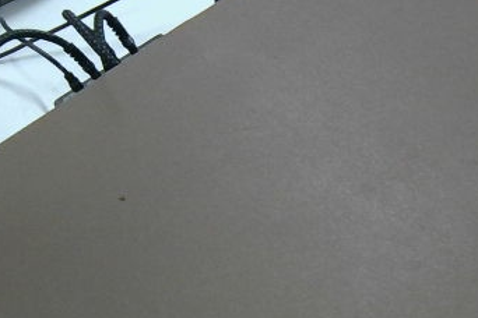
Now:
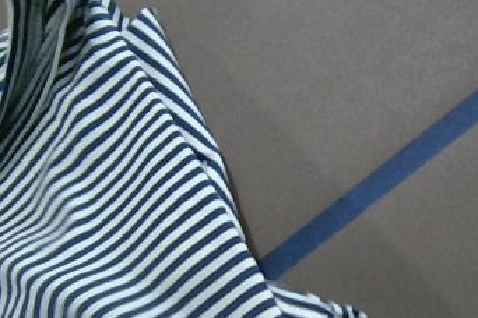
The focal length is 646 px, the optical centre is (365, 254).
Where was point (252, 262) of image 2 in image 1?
out of view
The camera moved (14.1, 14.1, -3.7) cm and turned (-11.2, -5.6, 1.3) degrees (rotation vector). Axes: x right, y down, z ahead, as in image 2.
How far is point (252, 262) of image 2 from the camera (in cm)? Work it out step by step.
In image 1: out of view, so can't triangulate
Depth ≈ 20.8 cm
